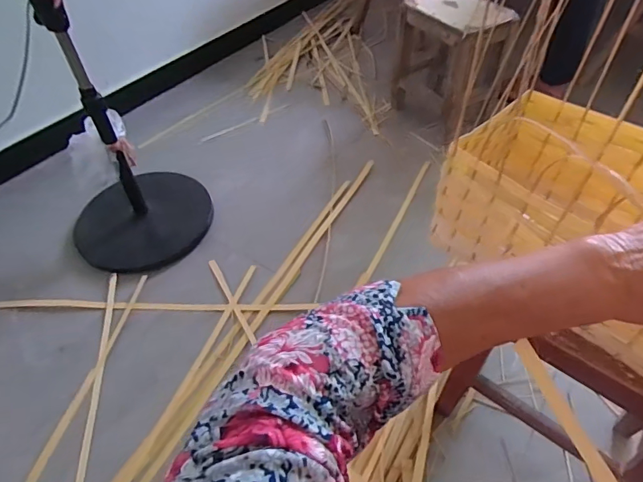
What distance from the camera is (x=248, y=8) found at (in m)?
1.990

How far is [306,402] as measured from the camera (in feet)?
0.753

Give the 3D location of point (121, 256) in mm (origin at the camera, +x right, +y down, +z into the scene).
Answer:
(-528, 41, 1196)

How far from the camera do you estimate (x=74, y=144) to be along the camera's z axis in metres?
1.057

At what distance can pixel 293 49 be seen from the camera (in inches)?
77.95

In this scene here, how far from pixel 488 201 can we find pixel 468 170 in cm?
4.9

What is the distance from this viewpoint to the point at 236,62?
6.492 ft

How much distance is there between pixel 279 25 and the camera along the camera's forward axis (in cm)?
221.5

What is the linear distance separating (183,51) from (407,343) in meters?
1.910

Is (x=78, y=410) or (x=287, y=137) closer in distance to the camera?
(x=78, y=410)

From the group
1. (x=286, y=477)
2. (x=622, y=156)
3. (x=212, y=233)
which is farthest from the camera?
(x=212, y=233)

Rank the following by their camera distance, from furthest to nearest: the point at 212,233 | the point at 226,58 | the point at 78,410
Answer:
the point at 226,58 > the point at 212,233 > the point at 78,410

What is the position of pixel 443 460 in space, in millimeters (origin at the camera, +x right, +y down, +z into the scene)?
(226, 407, 840)

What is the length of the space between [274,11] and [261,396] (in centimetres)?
230.4

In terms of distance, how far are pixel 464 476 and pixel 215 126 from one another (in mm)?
1326

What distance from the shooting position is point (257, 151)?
150.8 centimetres

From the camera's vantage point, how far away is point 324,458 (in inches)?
8.31

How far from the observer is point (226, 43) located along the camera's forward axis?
6.650ft

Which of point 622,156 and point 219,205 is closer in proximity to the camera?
point 622,156

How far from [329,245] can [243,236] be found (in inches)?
9.22

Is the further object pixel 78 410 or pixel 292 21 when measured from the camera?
pixel 292 21

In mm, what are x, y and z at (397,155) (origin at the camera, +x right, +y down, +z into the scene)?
(244, -274, 1453)

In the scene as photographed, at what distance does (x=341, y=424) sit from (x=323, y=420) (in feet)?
0.038
